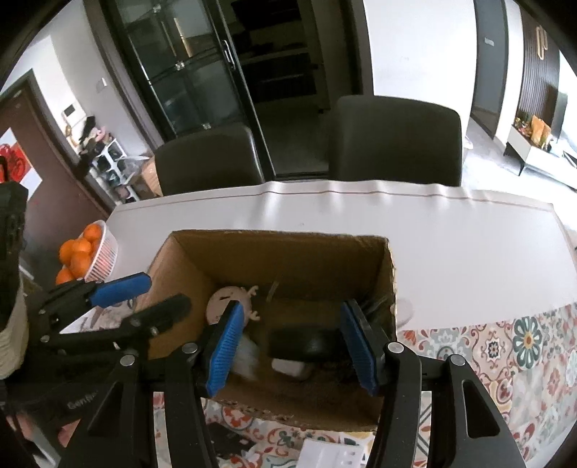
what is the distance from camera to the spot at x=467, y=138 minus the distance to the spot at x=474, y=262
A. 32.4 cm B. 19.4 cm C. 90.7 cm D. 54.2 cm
C
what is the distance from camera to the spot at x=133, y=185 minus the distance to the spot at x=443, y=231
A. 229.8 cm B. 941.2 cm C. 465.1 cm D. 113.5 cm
D
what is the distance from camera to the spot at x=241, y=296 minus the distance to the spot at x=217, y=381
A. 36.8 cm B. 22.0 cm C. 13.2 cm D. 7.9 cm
B
